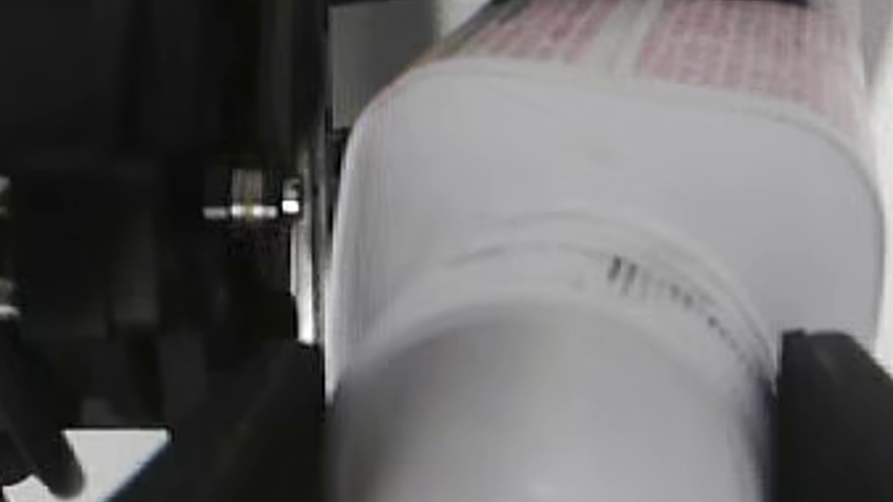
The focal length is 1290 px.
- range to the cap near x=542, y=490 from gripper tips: 1.5 cm
